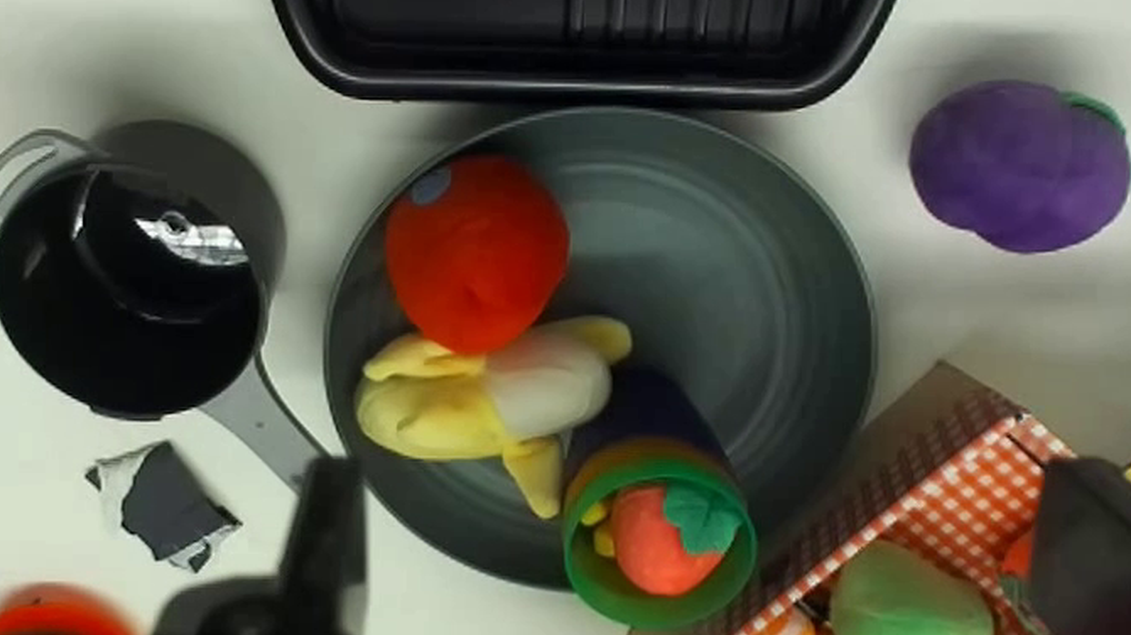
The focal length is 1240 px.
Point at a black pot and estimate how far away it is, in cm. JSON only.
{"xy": [132, 213], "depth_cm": 57.3}
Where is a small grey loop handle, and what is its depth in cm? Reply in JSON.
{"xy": [64, 149], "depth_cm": 49.2}
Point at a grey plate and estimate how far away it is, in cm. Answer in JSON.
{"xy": [709, 242], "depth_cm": 56.3}
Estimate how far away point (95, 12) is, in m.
0.534
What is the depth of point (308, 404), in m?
0.618
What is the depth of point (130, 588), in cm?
68.0
